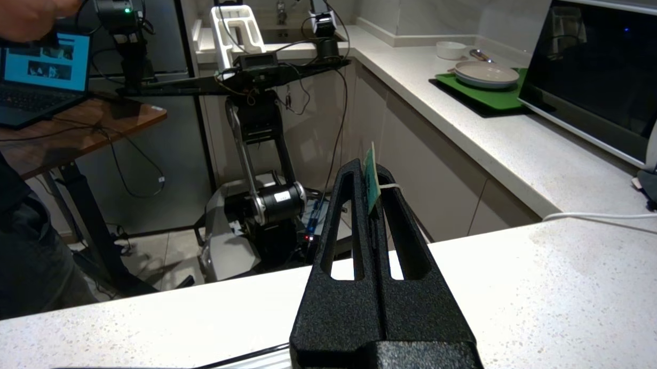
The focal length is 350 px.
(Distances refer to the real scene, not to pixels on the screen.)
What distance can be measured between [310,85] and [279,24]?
0.565 m

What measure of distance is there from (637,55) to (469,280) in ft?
1.822

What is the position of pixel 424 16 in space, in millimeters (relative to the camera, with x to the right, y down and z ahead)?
(395, -694, 1441)

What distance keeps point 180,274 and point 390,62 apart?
4.085ft

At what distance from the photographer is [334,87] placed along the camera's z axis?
157.8cm

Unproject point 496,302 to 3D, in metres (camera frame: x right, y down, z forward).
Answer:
(0.213, 0.149, 0.432)

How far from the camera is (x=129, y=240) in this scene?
5.584 ft

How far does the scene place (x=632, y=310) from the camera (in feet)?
1.384

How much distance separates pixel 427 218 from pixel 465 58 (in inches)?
26.66

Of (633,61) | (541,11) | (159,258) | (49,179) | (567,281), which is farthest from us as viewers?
(159,258)

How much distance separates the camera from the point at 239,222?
4.870 feet

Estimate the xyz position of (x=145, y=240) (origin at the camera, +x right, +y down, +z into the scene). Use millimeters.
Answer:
(-888, 272, 1698)

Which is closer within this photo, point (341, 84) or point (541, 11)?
point (541, 11)

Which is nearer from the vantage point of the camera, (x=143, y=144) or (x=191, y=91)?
(x=191, y=91)

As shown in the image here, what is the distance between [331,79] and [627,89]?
108.5 centimetres

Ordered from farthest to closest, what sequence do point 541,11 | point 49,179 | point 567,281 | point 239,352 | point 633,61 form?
point 49,179 > point 541,11 > point 633,61 > point 567,281 > point 239,352

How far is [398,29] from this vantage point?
145.6 centimetres

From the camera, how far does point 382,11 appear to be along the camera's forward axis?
1.555m

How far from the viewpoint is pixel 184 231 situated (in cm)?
175.4

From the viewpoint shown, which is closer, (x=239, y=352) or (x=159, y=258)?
(x=239, y=352)

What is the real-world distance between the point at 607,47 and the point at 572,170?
25.2cm

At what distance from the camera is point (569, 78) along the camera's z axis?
0.770 m

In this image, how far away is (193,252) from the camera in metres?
1.638
